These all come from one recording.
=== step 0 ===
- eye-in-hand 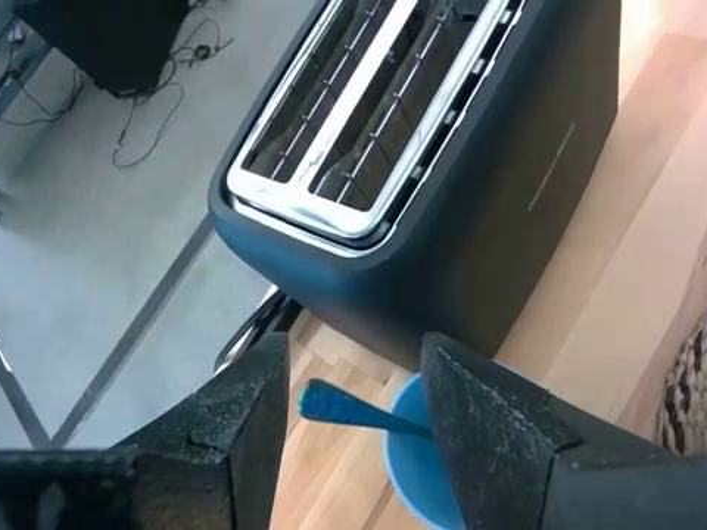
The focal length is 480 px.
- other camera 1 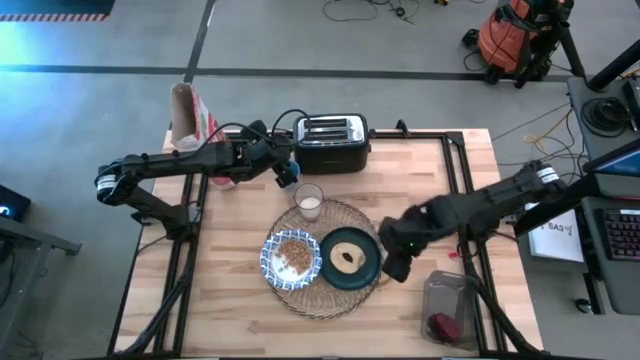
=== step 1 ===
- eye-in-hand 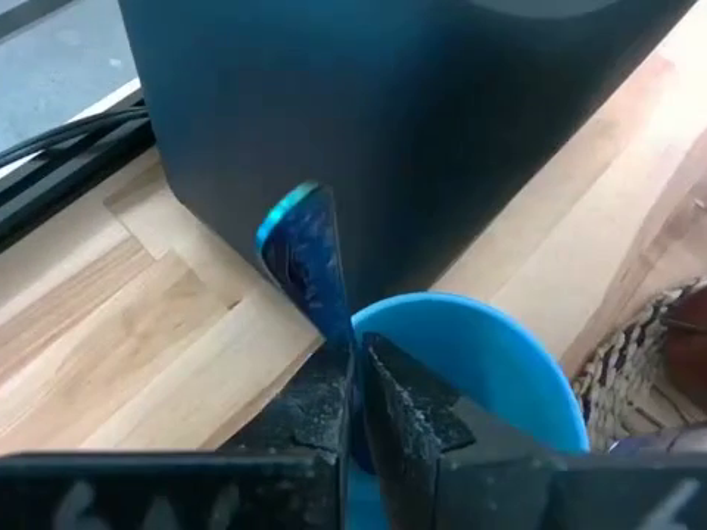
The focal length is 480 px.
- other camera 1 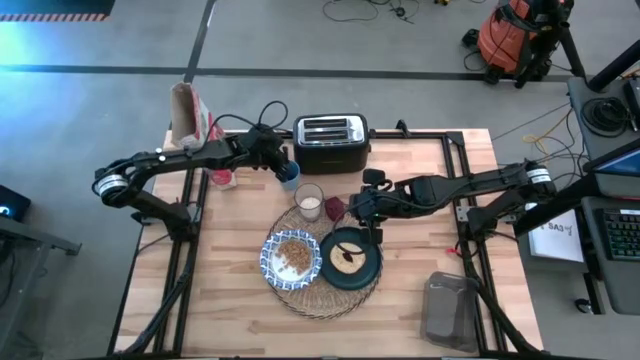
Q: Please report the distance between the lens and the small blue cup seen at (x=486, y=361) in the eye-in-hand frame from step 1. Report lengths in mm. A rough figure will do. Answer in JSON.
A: {"result_mm": 150}
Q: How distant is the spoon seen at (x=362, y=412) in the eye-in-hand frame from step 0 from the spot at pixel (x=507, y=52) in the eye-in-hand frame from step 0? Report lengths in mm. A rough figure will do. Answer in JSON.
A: {"result_mm": 167}
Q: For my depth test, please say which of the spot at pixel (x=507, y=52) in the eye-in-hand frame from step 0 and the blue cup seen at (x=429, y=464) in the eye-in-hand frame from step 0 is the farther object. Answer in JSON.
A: {"result": "blue cup seen at (x=429, y=464) in the eye-in-hand frame from step 0"}
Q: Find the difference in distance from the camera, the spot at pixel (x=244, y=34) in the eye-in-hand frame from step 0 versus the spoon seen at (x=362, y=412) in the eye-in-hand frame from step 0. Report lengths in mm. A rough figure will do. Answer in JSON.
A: {"result_mm": 1909}
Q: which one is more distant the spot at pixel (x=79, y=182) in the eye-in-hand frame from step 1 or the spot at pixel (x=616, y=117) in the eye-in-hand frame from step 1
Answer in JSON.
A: {"result": "spot at pixel (x=616, y=117) in the eye-in-hand frame from step 1"}
